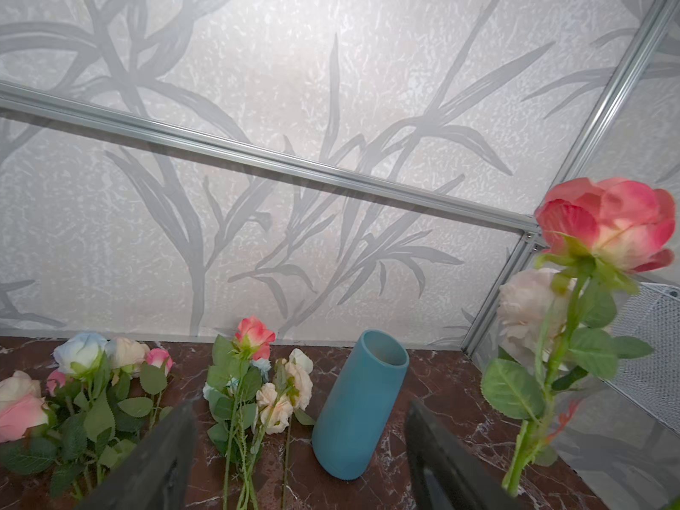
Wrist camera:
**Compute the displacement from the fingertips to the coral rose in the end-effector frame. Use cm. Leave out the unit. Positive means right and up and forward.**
(21.3, 2.0, 11.9)

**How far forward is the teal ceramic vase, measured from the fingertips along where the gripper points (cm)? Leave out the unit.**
20.5

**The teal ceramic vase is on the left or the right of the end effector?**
right

